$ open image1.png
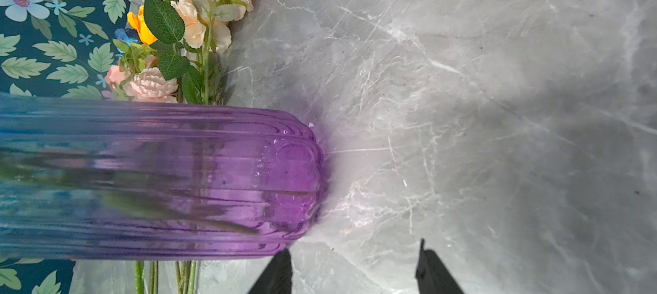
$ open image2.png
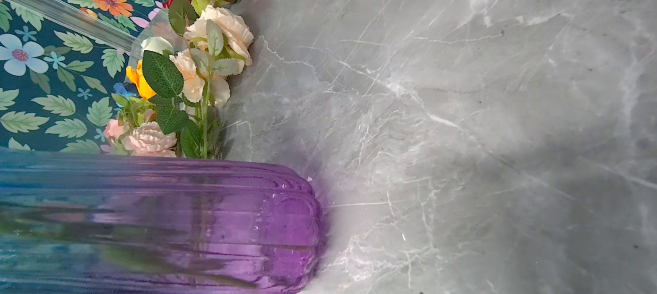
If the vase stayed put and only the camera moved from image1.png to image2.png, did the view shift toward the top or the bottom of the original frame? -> The top
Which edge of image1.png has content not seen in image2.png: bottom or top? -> Bottom
